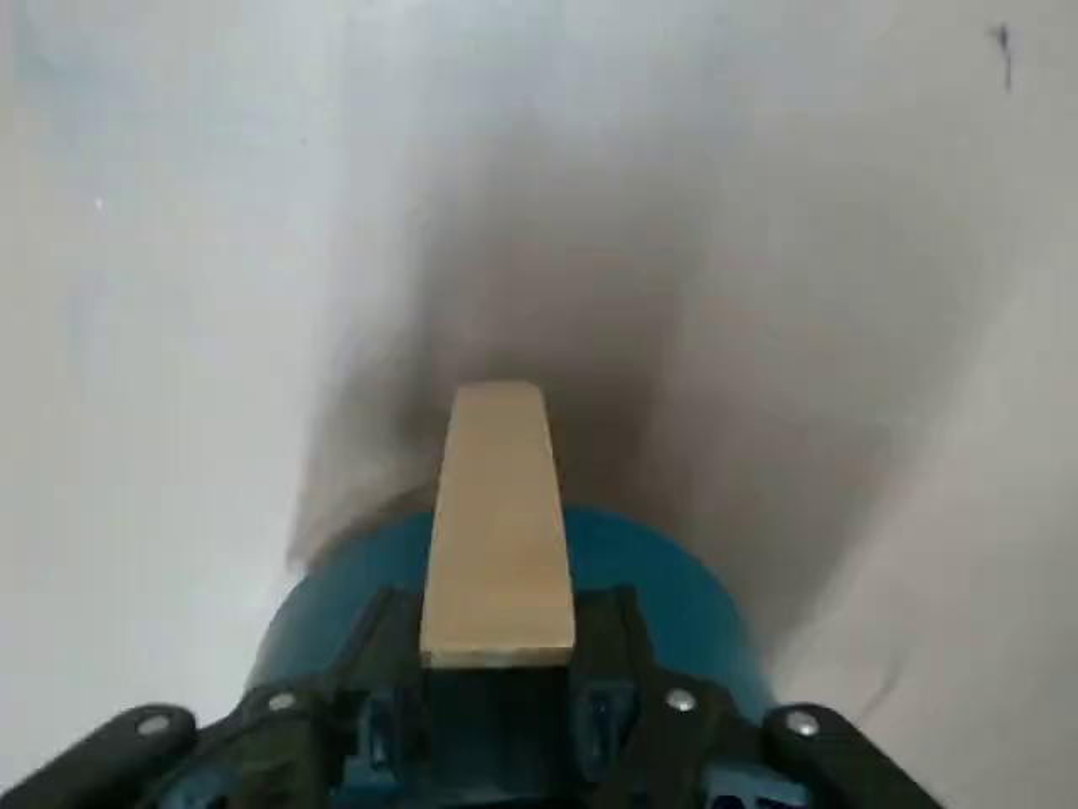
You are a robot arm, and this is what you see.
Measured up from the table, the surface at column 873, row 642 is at 0.0 cm.
